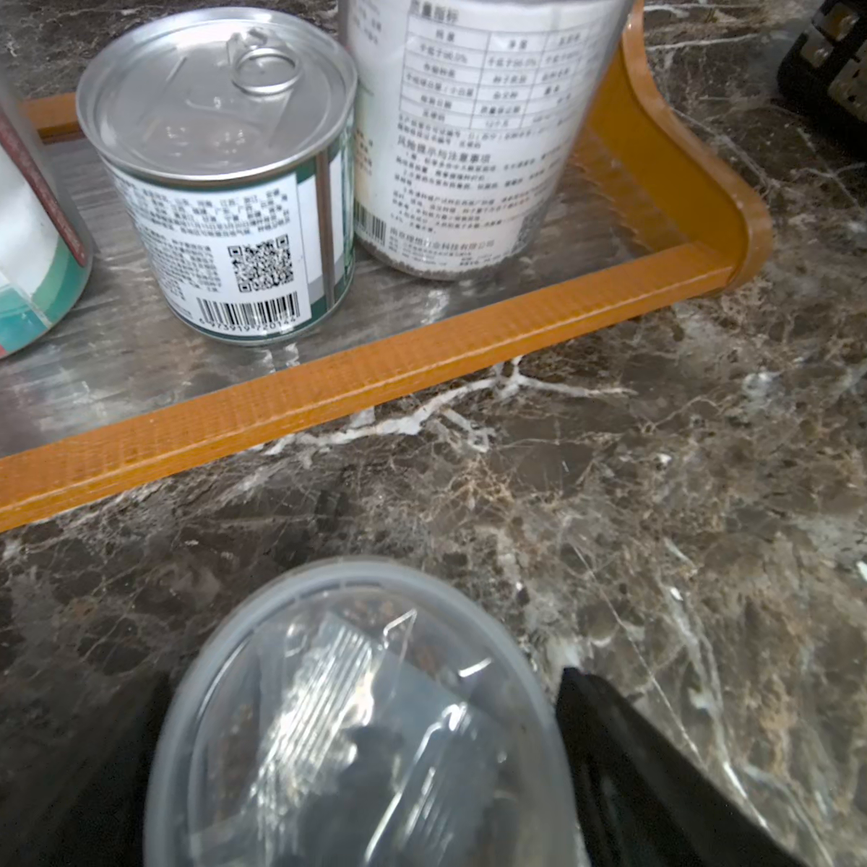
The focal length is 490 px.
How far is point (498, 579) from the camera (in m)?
0.154
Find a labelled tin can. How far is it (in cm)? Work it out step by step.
Pixel: (217, 97)
Opposite edges: (109, 173), (352, 178)
Apparent size = √((352 - 109)² + (178 - 173)²) = 243 px
Physical size ≈ 6.5 cm
Depth = focal length · physical size / apparent size = 490 · 6.5 / 243 = 13.1 cm
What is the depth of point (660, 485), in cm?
16.9
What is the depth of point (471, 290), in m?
0.201
